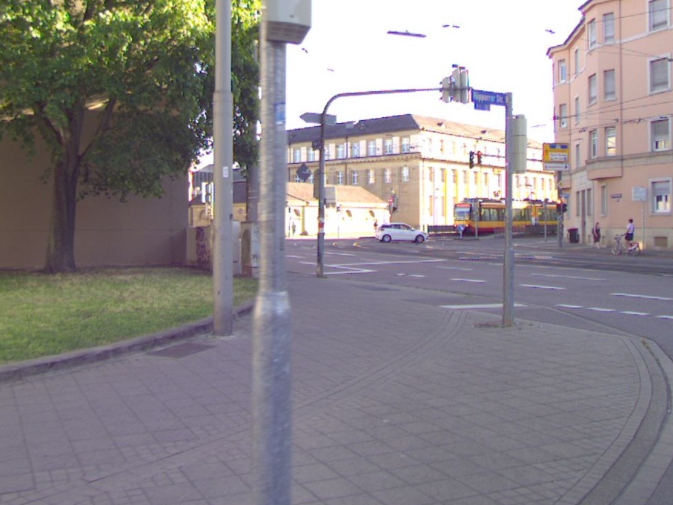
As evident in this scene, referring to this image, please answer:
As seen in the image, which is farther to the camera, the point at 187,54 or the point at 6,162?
the point at 6,162

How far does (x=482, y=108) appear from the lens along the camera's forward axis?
11.1 meters

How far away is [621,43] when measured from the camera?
44909 mm

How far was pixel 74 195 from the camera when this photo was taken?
22.3 metres

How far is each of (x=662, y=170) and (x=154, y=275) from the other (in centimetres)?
3443

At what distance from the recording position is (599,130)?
4674 cm

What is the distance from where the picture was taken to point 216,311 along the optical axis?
9.97m

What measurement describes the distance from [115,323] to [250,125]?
35.2 ft

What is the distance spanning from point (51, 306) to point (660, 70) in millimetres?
40447

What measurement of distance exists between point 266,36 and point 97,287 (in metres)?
12.5

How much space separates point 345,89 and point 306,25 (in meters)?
20.0

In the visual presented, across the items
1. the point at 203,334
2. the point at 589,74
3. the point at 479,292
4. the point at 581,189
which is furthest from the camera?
the point at 581,189

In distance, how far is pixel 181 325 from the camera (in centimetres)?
980

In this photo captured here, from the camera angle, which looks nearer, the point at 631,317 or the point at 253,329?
the point at 253,329

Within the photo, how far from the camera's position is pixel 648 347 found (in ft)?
30.1

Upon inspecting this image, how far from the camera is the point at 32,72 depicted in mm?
13540

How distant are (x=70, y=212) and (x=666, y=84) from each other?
35623 millimetres

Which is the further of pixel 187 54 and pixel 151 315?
pixel 187 54

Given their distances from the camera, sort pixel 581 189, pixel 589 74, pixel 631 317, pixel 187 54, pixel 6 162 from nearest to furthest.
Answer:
pixel 631 317
pixel 187 54
pixel 6 162
pixel 589 74
pixel 581 189

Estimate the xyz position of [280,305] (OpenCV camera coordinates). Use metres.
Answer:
(-1.01, 0.90, 12.93)

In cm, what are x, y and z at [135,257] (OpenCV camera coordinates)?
(-651, 16, 2333)

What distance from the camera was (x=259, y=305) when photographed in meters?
12.7

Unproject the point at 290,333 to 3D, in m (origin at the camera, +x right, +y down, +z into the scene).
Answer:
(-0.65, 1.05, 10.06)
